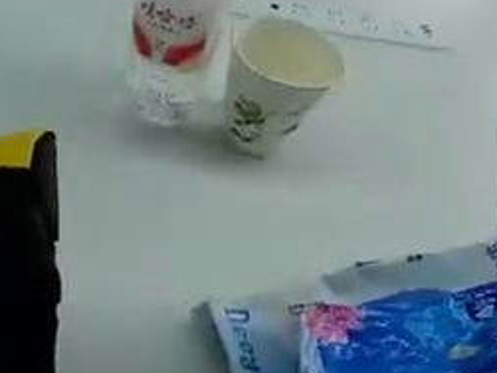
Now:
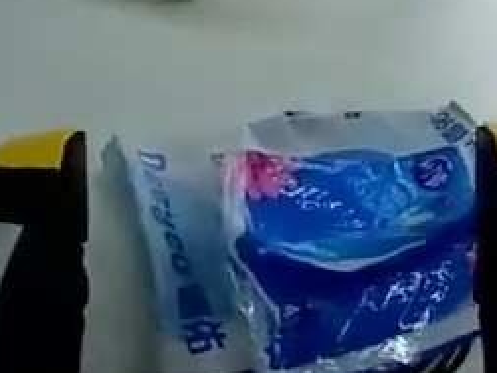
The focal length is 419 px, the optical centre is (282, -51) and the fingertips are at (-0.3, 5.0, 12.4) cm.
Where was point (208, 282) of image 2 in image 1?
out of view
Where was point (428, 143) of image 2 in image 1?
[482, 278]
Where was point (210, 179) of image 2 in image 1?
[288, 329]
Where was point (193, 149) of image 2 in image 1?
[272, 301]
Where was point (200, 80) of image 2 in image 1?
[278, 236]
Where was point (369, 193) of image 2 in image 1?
[426, 329]
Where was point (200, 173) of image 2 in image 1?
[280, 324]
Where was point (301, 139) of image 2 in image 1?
[369, 286]
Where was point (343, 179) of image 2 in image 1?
[404, 319]
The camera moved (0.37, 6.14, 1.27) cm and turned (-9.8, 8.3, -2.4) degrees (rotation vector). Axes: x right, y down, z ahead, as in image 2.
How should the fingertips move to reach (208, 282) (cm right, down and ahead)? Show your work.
Same point in image 1: out of view, so can't triangulate
Depth by eye ~ 10.9 cm
Right of the camera ~ -2.5 cm
Down from the camera ~ 11.5 cm
From the fingertips = (right, down, depth) - fingertips = (-2.5, 11.5, 10.9) - (-0.3, 5.0, 12.4) = (-2.2, 6.5, -1.5) cm
Between the fingers? no
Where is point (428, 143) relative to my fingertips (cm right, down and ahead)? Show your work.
Same point in image 1: (482, 278)
Lens distortion: too large to triangulate
Depth by eye ~ 21.7 cm
Right of the camera ~ 8.6 cm
Down from the camera ~ 11.4 cm
From the fingertips = (right, down, depth) - fingertips = (8.6, 11.4, 21.7) - (-0.3, 5.0, 12.4) = (8.9, 6.4, 9.3) cm
Between the fingers? no
